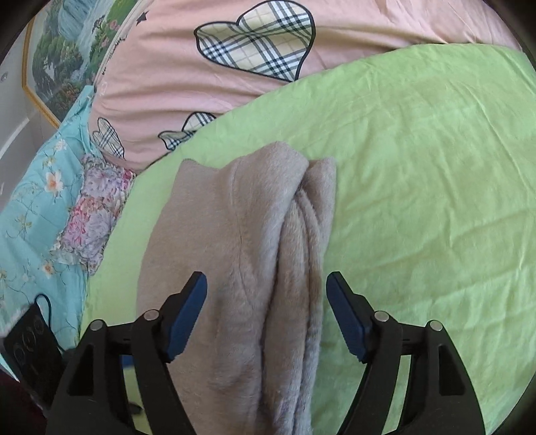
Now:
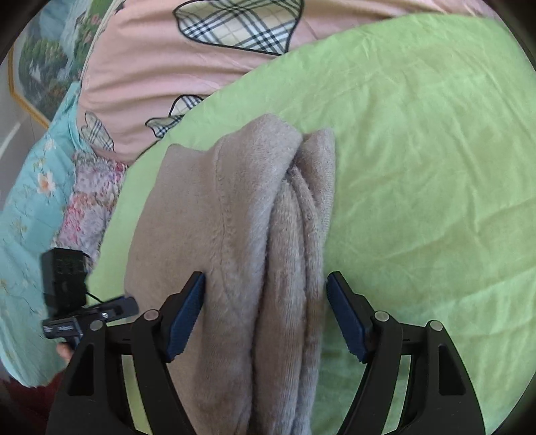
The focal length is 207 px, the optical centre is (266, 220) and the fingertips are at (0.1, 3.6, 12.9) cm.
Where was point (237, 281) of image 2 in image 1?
[253, 280]
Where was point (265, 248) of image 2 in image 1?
[276, 255]
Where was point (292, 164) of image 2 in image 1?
[300, 187]
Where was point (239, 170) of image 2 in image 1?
[255, 191]
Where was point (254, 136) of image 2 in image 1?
[268, 162]
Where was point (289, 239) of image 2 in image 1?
[296, 247]
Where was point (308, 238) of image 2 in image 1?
[311, 249]
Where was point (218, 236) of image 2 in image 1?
[236, 246]
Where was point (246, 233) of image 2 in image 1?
[261, 243]
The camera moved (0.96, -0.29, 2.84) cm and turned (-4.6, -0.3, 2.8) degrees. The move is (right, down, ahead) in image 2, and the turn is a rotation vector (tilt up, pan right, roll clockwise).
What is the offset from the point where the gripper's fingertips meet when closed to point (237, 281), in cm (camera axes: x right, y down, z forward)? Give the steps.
Match in image 1: (253, 280)
Lens distortion: small
Without the rotation = (253, 280) rotated by (4.6, 0.3, -2.8) degrees = (257, 263)
Disparity in x = 257 − 237 = 20 px
Pixels from centre = 257 − 266 = -9 px
Depth = (focal length × move right − pixels from centre × move ahead) / disparity = (207 × 0.96 − (-9) × 2.84) / 20 = (198.72 − (-25.56)) / 20 = 224.28 / 20 = 11.2 cm
Right of the camera = (x − centre x) × depth / focal length = (237 − 266) × 11.2 / 207 = -1.6 cm
Down from the camera = (y − centre y) × depth / focal length = (281 − 220) × 11.2 / 207 = 3.3 cm
From the fingertips = (right, down, depth) − fingertips = (-1.6, 3.3, 11.2) − (0.1, 3.6, 12.9) = (-1.7, -0.3, -1.7) cm
Would the fingertips close on that exact spot? yes
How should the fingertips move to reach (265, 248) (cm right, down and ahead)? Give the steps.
Match in image 1: (276, 255)
Lens distortion: too large to triangulate
Depth by eye ≈ 11.3 cm
Right of the camera = (x − centre x) × depth / focal length = (265 − 266) × 11.3 / 207 = -0.1 cm
Down from the camera = (y − centre y) × depth / focal length = (248 − 220) × 11.3 / 207 = 1.5 cm
From the fingertips = (right, down, depth) − fingertips = (-0.1, 1.5, 11.3) − (0.1, 3.6, 12.9) = (-0.2, -2.1, -1.6) cm
Would the fingertips close on that exact spot? no
